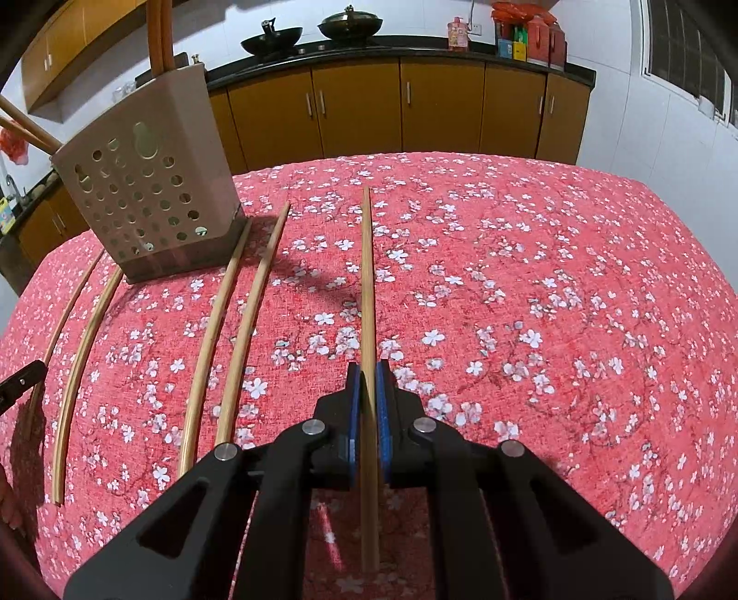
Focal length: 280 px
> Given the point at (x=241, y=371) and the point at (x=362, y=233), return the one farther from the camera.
The point at (x=362, y=233).
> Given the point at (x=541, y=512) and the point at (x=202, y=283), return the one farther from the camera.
The point at (x=202, y=283).
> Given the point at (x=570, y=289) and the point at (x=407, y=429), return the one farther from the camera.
The point at (x=570, y=289).
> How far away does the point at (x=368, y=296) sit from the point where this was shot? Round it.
Roughly 16 centimetres.
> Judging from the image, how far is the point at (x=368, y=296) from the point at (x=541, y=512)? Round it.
Roughly 14 centimetres.
